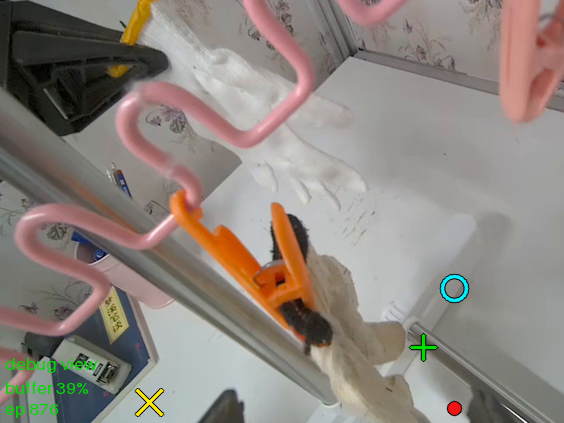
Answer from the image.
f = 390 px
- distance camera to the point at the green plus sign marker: 0.362 m
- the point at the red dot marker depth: 0.321 m
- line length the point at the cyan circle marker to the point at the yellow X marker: 0.368 m
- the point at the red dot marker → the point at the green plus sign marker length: 0.055 m
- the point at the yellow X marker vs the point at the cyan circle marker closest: the point at the cyan circle marker
